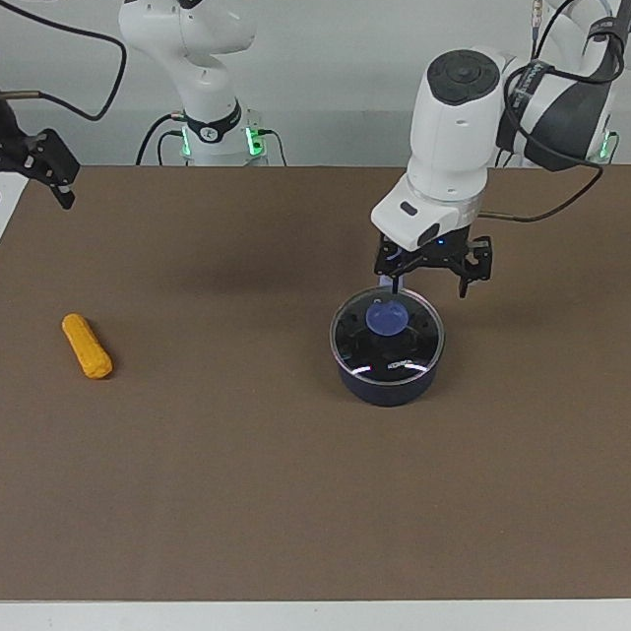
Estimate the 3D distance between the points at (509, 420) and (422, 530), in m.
0.210
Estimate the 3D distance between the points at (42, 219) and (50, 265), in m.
0.123
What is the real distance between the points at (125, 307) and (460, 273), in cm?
60.2
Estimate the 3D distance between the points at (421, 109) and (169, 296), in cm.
65.1
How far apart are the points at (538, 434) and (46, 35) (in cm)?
167.7
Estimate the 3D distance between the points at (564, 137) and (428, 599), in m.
0.594
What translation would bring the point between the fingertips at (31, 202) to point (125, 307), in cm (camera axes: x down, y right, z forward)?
14.1, -2.3, 31.6
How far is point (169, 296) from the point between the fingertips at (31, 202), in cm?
35.5
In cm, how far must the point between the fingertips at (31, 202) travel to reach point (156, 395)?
35.7
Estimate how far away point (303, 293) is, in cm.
105.7
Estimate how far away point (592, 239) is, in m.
1.133
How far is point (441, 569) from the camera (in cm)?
79.8
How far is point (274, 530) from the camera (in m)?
0.824
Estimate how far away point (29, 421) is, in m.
0.911
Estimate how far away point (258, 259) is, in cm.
110.0
